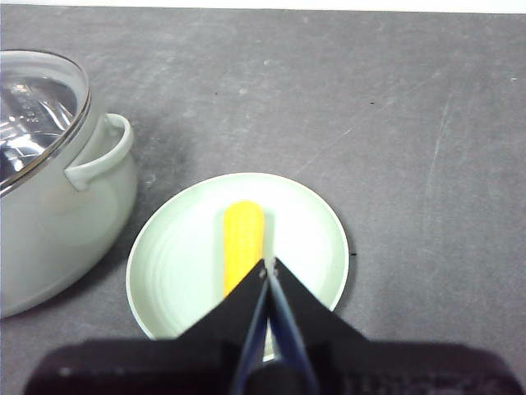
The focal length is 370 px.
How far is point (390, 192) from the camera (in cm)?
40.5
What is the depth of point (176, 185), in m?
0.440
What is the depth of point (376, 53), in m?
0.590
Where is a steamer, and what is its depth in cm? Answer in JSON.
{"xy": [49, 197], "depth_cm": 28.2}
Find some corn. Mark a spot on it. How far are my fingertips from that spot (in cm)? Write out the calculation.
Where the fingertips would meet: pixel (269, 268), depth ≈ 13.4 cm
Corn: pixel (242, 242), depth ≈ 33.0 cm
Forward = object depth - fingertip depth = 33.0 - 13.4 = 19.6 cm
Right of the fingertips ≈ -2.4 cm
Down from the fingertips ≈ 1.5 cm
Total distance = √(forward² + right² + down²) = √(19.6² + (-2.4)² + 1.5²) = 19.8 cm
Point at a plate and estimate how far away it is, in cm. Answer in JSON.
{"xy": [190, 263], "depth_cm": 36.0}
